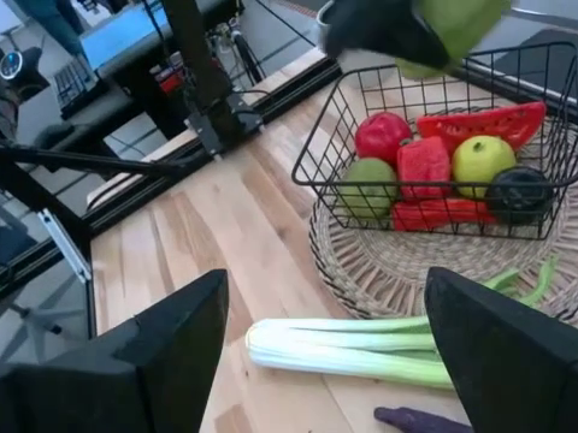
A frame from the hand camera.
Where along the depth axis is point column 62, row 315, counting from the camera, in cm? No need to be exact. Somewhere near 239 cm.
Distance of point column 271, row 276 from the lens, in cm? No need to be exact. Close to 56 cm.
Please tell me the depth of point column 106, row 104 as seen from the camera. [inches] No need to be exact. The camera is 44 in from point column 106, row 104.
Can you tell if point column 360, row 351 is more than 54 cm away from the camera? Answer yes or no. No.
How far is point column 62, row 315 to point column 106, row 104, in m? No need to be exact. Straight line: 1.80 m.
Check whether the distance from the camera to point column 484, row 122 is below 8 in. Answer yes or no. No.
